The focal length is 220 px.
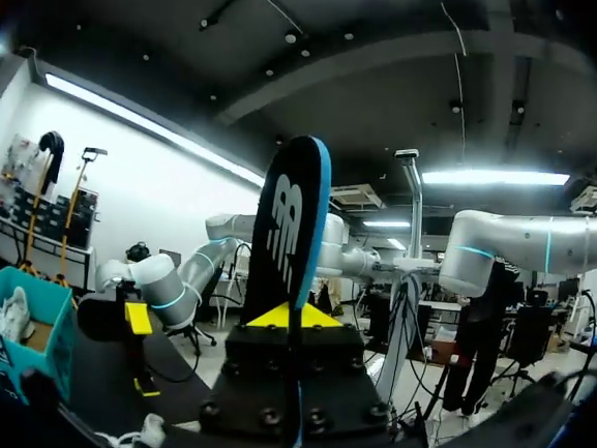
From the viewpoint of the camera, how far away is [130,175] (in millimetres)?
2433

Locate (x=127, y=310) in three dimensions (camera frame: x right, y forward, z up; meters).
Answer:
(-0.177, 0.161, -0.090)

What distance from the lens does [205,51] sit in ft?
7.00

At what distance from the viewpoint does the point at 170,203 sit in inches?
117.37

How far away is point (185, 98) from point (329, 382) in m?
3.92

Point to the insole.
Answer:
[291, 226]

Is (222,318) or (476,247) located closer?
(476,247)

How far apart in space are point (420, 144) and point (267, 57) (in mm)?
2879

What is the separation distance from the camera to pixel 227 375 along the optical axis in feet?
0.20

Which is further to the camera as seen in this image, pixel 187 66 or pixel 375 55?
pixel 187 66

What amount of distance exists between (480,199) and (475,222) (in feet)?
17.59

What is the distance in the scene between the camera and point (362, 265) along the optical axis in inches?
30.44

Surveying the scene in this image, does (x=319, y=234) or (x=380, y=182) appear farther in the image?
(x=380, y=182)

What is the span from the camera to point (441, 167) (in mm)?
3695

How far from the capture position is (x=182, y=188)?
3132mm

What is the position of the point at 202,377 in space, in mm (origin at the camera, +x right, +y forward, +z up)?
(-837, 1426, -1343)

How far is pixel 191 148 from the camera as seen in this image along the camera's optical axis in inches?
114.68

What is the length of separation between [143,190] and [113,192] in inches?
19.57
